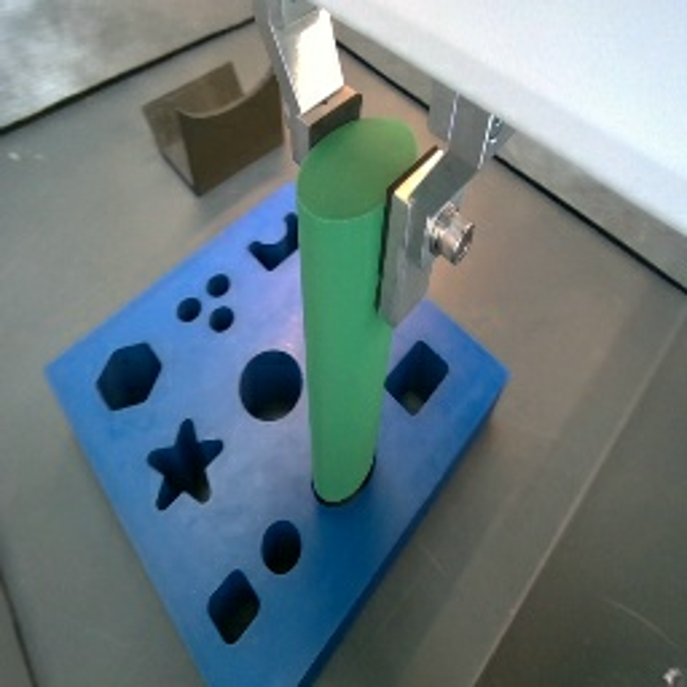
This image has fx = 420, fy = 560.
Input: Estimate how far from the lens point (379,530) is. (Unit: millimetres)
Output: 241 millimetres.
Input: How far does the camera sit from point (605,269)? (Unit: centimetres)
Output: 41.2 centimetres.
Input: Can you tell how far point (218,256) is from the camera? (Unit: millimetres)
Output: 343 millimetres.
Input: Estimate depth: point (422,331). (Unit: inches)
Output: 12.1 inches.
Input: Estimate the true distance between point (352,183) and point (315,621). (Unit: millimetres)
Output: 173 millimetres.
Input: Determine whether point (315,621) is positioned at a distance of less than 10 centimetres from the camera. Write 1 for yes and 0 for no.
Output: 0
